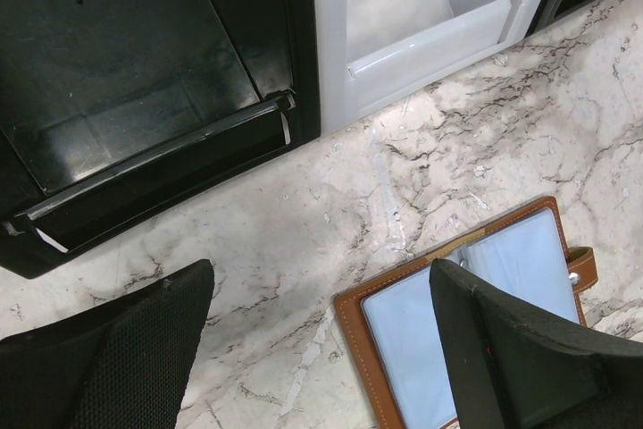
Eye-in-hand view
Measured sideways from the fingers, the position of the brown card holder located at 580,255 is 163 millimetres right.
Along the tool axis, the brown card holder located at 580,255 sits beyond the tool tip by 59 millimetres.
